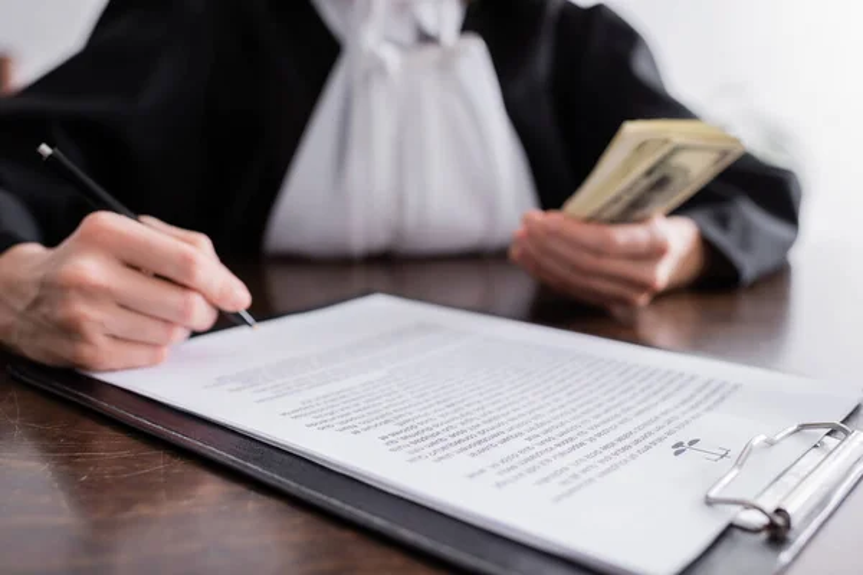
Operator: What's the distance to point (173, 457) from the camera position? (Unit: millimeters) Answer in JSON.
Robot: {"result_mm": 452}
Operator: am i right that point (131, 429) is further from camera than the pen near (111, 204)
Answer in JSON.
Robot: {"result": false}
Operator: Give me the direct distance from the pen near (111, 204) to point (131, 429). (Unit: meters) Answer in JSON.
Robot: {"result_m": 0.141}
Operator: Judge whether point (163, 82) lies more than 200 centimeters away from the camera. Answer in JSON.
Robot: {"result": false}
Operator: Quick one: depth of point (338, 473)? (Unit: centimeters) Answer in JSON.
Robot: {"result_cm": 42.7}
